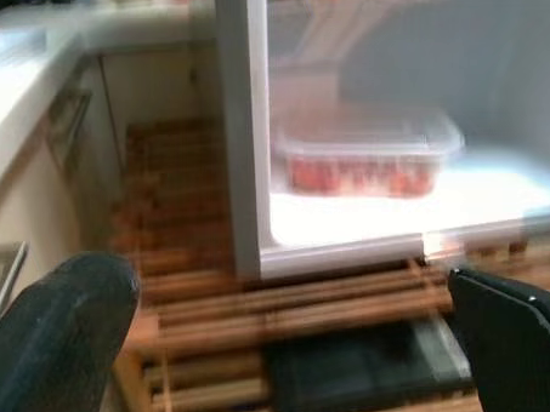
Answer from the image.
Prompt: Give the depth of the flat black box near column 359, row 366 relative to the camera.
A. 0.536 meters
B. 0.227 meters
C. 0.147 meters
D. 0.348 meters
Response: A.

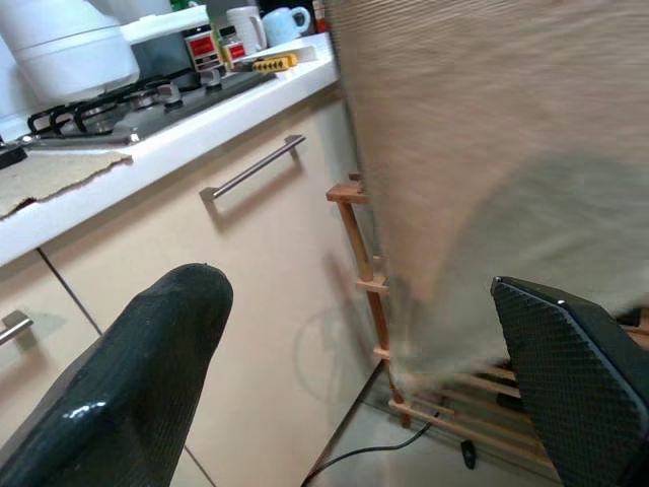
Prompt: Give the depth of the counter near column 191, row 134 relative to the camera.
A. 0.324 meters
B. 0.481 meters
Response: B.

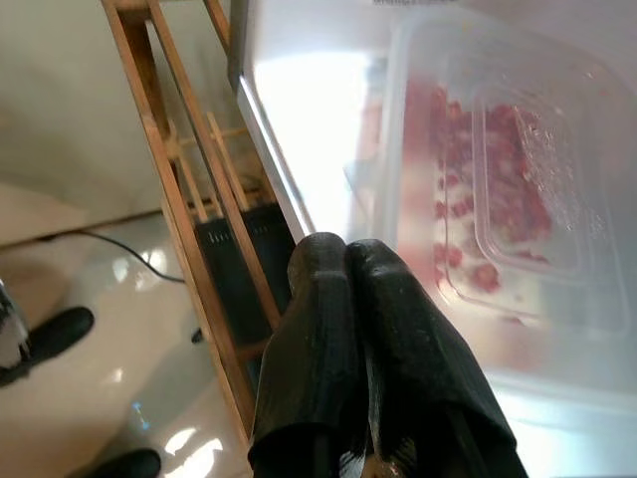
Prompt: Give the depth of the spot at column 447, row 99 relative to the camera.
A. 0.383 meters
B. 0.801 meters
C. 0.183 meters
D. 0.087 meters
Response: C.

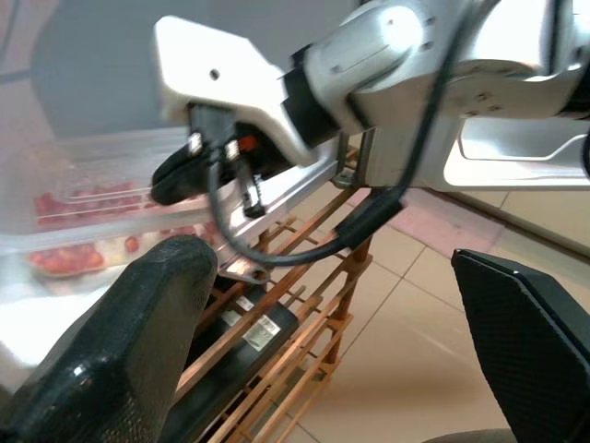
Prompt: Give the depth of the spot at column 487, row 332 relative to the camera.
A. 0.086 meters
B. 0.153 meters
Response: A.

